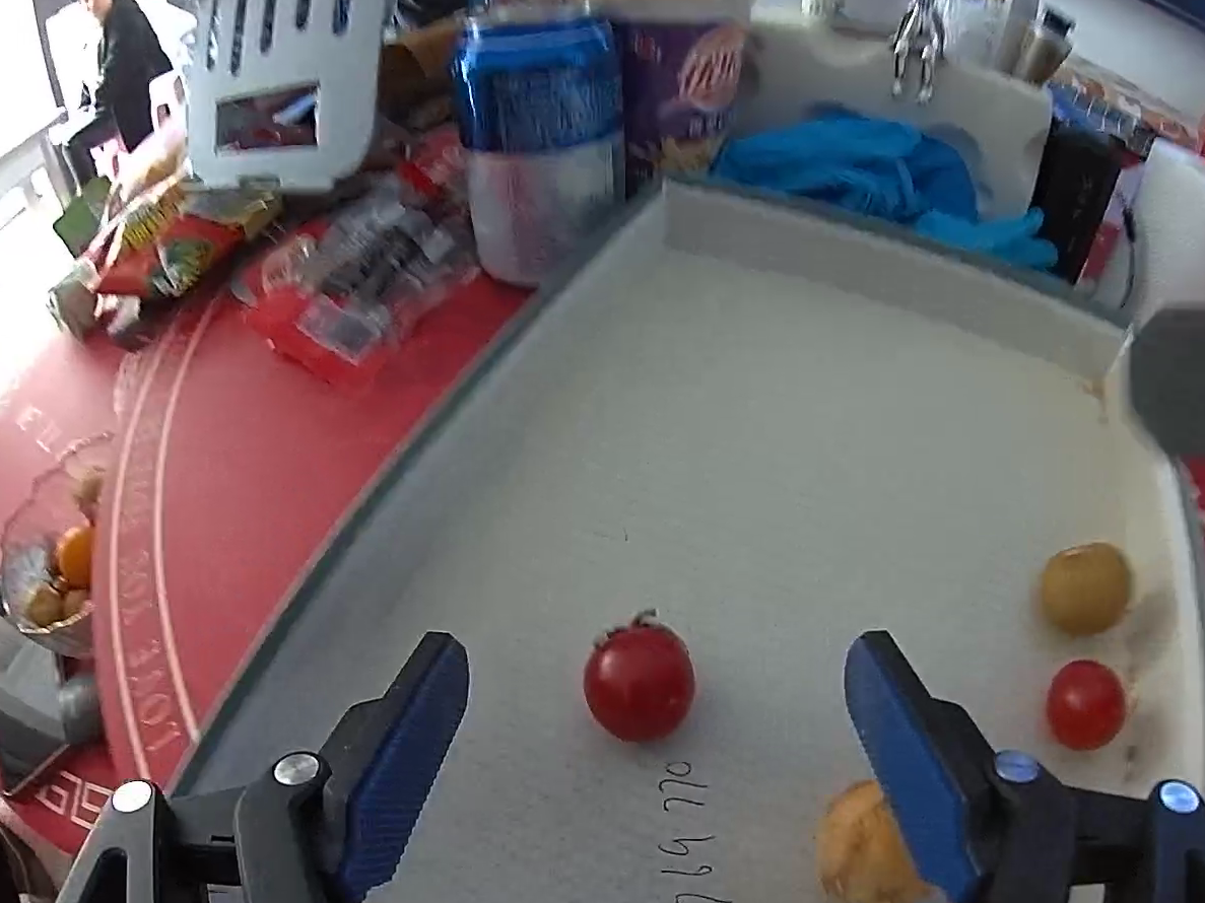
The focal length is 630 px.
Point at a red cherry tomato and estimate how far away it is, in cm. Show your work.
Pixel: (639, 669)
Endpoints: (599, 722), (682, 640)
Size in the image = sqrt((682 - 599)**2 + (722 - 640)**2) = 117 px
True size ~ 2.4 cm
Depth = focal length * true size / size in the image = 630 * 2.4 / 117 = 12.9 cm
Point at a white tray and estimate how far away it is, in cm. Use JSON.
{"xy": [785, 431], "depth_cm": 19.0}
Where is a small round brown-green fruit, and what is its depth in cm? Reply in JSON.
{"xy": [1084, 592], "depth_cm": 13.2}
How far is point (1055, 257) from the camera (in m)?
0.24
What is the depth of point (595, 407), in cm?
19.5
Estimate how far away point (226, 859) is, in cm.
5.5
